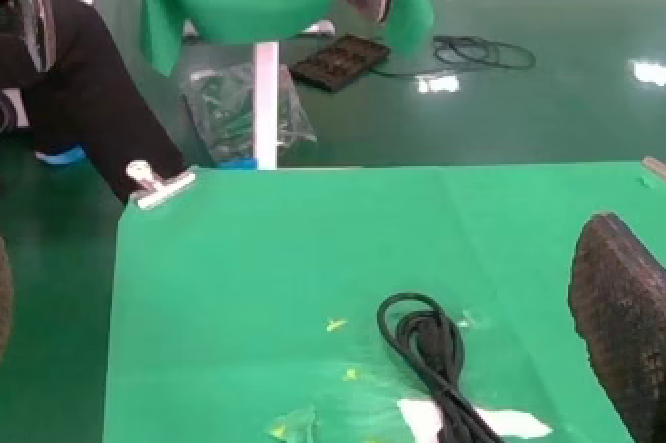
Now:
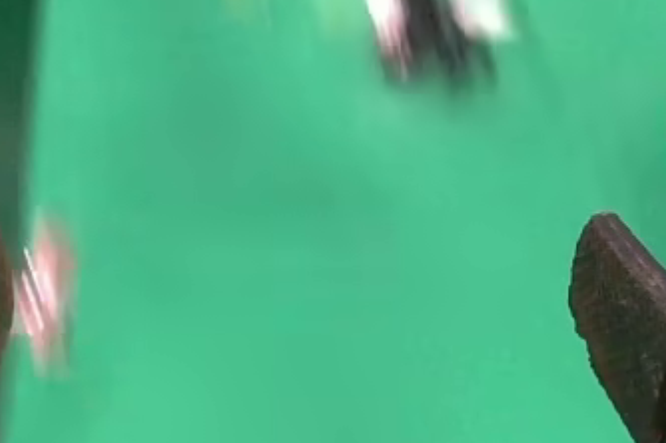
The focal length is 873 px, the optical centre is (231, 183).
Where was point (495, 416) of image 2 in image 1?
out of view
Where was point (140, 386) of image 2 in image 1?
out of view
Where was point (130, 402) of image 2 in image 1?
out of view
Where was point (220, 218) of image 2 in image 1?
out of view
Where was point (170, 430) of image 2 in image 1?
out of view
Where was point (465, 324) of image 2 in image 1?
out of view
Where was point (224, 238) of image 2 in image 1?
out of view
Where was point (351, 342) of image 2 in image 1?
out of view
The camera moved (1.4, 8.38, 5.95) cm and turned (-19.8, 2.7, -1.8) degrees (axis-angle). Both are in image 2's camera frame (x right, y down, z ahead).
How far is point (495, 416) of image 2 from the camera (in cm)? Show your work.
In image 1: out of view, so can't triangulate
Depth by eye ≈ 43.6 cm
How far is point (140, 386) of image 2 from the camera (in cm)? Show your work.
In image 1: out of view, so can't triangulate
Depth by eye ≈ 44.1 cm
